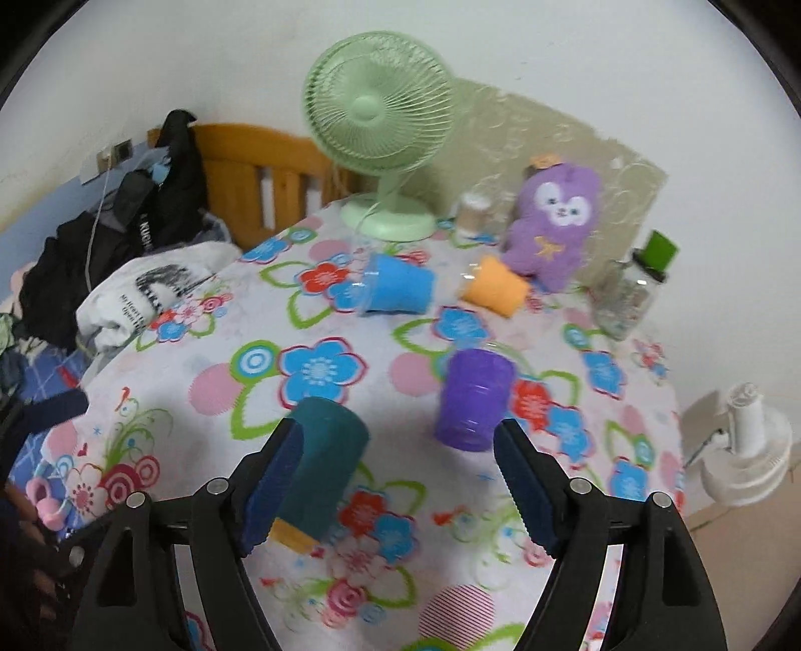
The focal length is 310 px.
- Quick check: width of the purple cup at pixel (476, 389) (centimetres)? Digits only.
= 5.7
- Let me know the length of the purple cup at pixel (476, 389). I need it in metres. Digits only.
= 0.088
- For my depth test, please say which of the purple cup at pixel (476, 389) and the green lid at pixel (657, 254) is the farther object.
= green lid
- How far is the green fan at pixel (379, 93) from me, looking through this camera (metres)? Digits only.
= 0.284
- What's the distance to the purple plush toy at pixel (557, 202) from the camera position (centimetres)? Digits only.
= 39.9
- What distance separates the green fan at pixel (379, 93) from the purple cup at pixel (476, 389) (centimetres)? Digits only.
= 35.4
